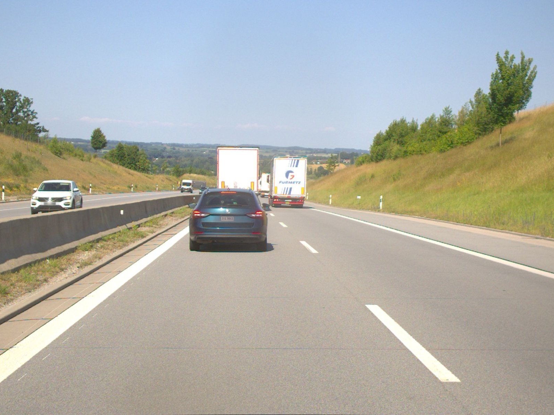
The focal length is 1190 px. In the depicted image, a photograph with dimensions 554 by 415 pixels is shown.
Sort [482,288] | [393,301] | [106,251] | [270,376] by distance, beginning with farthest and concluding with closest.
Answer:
[106,251], [482,288], [393,301], [270,376]

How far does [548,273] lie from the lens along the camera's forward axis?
2141 cm

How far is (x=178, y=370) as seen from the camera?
31.9 feet

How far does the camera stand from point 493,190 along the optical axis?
64.6 m

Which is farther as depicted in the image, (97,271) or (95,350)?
(97,271)

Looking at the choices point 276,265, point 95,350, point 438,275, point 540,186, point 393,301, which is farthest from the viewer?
point 540,186

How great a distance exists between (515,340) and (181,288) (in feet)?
21.8

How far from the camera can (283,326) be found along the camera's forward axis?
1292cm

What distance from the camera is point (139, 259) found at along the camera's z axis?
24224 mm

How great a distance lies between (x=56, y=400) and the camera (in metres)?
8.36

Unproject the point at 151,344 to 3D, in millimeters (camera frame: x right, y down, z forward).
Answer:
(-1183, 1294, 11212)

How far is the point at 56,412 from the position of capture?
791cm

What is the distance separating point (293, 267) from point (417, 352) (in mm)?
11316

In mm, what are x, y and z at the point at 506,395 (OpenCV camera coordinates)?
(1684, 1376, 8759)

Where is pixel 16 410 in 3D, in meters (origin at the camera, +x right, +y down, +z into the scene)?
(-1.75, 1.36, 7.97)

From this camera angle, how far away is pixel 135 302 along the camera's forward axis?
15310mm

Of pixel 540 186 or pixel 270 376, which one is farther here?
pixel 540 186

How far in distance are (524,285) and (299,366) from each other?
9337 mm

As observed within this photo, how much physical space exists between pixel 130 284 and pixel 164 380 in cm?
875

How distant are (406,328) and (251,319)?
70.9 inches

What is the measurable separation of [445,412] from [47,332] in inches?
211

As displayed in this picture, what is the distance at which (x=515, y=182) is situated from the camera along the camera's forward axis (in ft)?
200

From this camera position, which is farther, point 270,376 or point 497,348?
point 497,348
